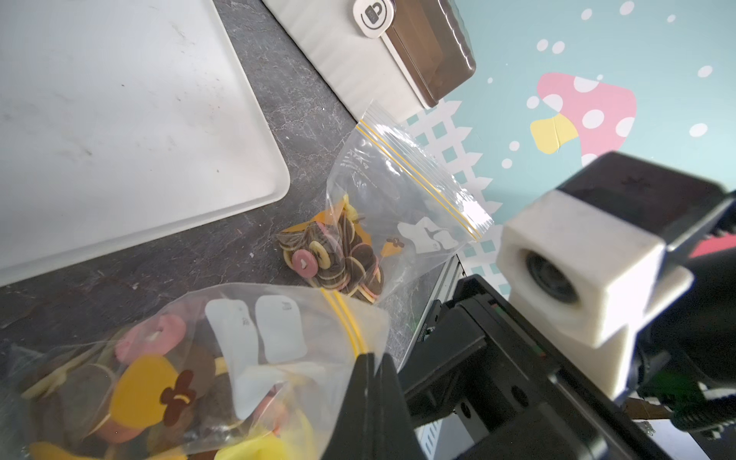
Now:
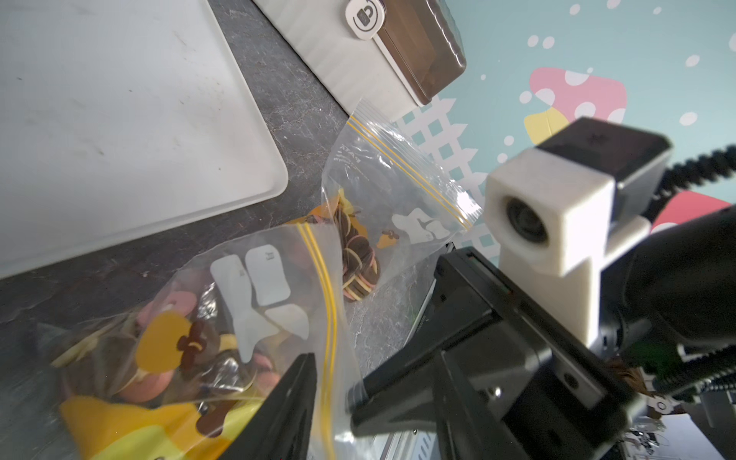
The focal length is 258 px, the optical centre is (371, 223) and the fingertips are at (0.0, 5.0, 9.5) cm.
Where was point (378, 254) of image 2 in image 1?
[382, 262]
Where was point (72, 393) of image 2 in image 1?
[35, 438]
